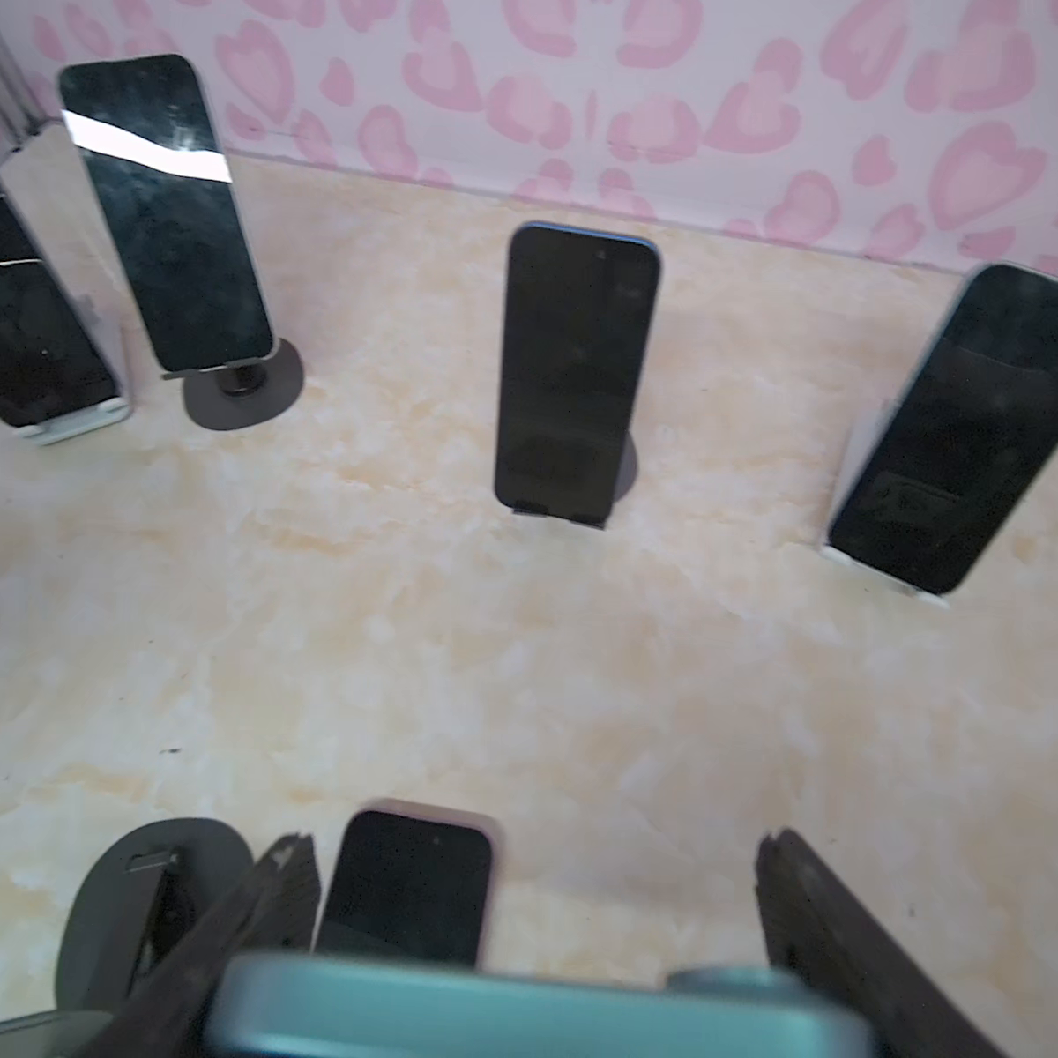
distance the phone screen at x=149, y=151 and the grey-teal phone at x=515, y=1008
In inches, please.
About 15.8 in.
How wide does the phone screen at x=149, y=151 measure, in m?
I'd estimate 0.068 m.
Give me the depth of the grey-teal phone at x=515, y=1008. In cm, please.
Looks like 5.9 cm.
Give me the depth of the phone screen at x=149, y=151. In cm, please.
31.6 cm from the camera.
